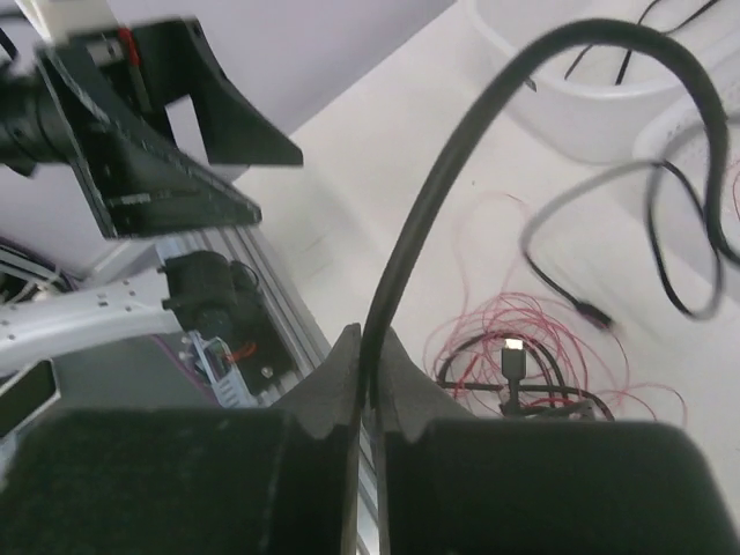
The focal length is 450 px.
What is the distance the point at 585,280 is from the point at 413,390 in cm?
45.8

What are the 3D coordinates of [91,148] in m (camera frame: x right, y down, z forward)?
(-0.144, -0.070, 0.231)

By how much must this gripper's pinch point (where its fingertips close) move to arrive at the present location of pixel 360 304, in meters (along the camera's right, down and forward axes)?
(-0.013, 0.009, 0.425)

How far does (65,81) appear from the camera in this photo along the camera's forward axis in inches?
8.48

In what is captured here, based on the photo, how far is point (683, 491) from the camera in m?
0.030

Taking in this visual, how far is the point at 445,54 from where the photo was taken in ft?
2.241

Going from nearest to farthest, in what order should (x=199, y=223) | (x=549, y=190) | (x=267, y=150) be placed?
(x=199, y=223) → (x=267, y=150) → (x=549, y=190)

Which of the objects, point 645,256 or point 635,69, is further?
point 635,69

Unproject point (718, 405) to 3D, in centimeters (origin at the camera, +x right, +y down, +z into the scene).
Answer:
(31.6, 11.1, 40.7)

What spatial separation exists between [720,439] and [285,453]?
19.52 inches

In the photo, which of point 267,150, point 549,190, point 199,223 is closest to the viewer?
point 199,223

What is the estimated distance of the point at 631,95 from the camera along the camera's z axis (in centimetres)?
39.2

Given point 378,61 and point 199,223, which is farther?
point 378,61

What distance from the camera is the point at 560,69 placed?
59.4cm

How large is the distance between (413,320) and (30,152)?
39.3cm

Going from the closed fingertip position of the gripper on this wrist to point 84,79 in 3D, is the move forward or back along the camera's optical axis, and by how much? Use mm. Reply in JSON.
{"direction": "forward", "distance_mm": 63}

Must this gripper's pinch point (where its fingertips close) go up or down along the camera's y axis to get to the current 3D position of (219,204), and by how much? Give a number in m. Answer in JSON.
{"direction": "up", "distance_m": 0.062}

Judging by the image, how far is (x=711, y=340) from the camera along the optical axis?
42.7 cm

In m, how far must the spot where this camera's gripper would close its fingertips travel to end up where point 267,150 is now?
0.231

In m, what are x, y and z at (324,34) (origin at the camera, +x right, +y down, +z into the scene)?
(-0.074, -0.394, 0.707)

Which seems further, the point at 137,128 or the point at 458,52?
the point at 458,52

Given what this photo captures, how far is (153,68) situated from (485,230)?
394 millimetres

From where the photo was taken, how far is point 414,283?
0.559 m

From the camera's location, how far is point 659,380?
1.411 feet

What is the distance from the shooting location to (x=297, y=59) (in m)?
0.714

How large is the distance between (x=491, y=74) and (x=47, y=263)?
2.460 feet

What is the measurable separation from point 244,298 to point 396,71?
1.408ft
